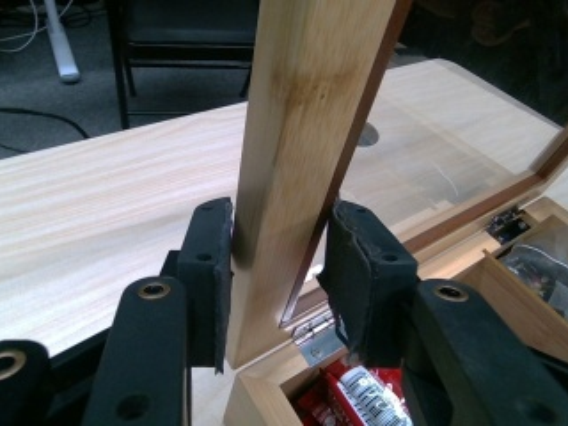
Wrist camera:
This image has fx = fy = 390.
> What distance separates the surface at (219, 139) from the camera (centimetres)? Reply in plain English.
The depth is 35.5 cm.
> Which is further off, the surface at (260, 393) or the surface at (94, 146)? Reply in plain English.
The surface at (94, 146) is further.
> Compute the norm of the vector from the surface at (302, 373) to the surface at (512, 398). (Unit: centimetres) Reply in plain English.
11.5 cm or so.
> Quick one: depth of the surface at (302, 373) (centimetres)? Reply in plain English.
Roughly 15.7 cm.
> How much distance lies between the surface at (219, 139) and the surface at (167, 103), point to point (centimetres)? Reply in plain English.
It comes to 119.1 cm.
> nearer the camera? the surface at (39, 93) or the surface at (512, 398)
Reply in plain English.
The surface at (512, 398), I think.
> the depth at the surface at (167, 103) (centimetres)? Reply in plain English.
Roughly 142.9 cm.
